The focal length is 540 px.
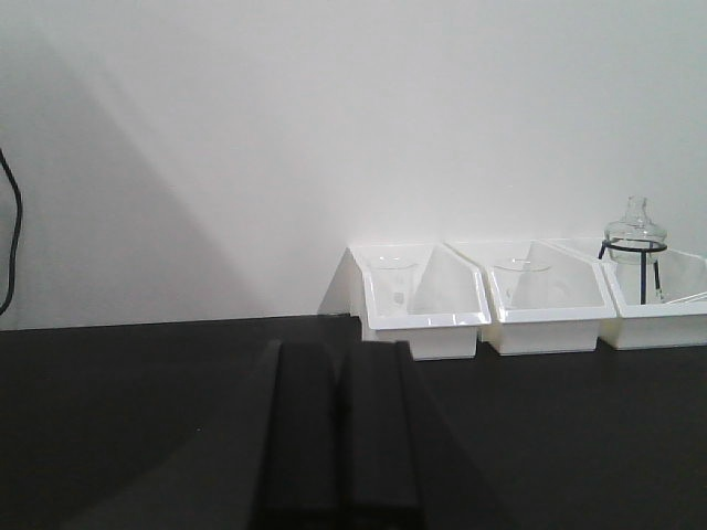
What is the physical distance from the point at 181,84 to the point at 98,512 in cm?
81.1

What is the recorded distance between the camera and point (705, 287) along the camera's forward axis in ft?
2.413

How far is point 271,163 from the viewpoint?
0.838 m

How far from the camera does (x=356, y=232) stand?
0.872 m

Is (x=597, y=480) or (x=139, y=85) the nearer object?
(x=597, y=480)

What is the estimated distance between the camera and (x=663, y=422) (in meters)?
0.542

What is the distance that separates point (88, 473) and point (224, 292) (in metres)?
0.411

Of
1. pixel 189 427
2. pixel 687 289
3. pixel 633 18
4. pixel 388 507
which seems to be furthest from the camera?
pixel 633 18

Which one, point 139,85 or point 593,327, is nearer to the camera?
point 593,327

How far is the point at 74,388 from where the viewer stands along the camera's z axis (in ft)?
2.078

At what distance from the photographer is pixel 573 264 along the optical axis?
0.753 meters

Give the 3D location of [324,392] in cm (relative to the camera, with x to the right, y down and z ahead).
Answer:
(-0.3, 2.7, 9.5)

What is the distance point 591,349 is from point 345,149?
447 millimetres

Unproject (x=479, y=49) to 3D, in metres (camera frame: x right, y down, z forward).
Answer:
(0.214, -0.292, 0.841)

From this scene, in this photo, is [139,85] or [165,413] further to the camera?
[139,85]

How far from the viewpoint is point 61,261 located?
2.720ft

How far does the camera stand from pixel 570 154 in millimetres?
888

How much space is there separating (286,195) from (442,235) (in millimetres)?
261

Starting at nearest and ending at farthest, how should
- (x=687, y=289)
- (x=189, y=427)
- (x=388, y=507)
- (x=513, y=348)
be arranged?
(x=388, y=507)
(x=189, y=427)
(x=513, y=348)
(x=687, y=289)

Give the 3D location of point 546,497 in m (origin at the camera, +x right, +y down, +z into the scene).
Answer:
(0.162, 0.204, 0.433)

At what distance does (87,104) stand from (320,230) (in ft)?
1.267

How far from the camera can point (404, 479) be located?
73 mm

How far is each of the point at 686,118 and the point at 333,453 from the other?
3.349 feet
